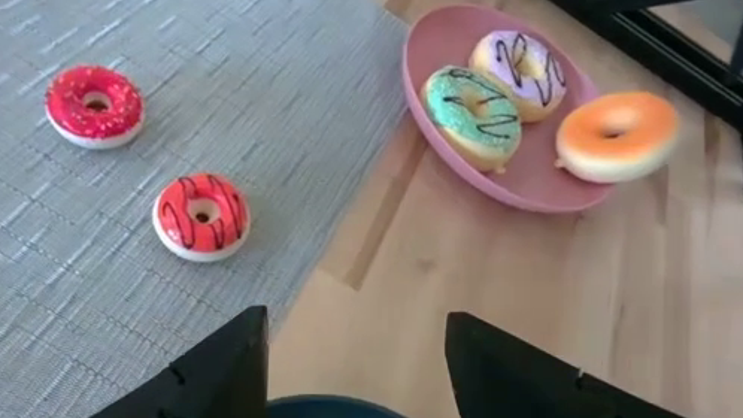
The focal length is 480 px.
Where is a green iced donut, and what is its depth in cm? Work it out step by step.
Pixel: (469, 115)
Edge pixels: (435, 72), (514, 151)
Apparent size = √((514 − 435)² + (151 − 72)²) = 112 px
Actual size ≈ 8.2 cm
Depth = focal length × actual size ÷ apparent size = 480 × 8.2 ÷ 112 = 35.1 cm
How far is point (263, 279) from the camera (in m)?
0.276
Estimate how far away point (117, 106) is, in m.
0.270
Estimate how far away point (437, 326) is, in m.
0.308
